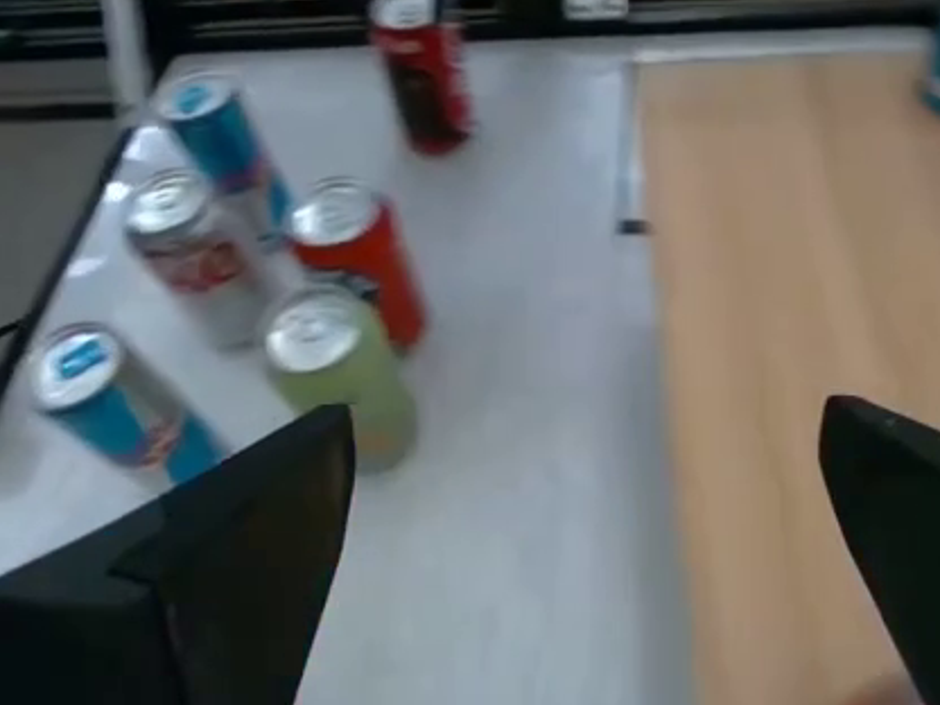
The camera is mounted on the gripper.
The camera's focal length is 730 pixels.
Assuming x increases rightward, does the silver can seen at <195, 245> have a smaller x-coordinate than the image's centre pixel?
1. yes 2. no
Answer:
1.
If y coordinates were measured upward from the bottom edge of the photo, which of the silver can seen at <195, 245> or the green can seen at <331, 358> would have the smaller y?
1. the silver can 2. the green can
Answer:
2.
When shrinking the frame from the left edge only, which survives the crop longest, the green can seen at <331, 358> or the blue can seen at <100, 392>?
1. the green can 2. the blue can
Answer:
1.
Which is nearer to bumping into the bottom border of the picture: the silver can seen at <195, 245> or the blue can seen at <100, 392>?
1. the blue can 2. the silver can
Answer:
1.
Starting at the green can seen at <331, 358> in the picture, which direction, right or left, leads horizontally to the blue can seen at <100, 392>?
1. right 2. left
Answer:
2.
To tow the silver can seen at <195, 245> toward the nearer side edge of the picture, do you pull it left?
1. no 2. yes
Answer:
2.
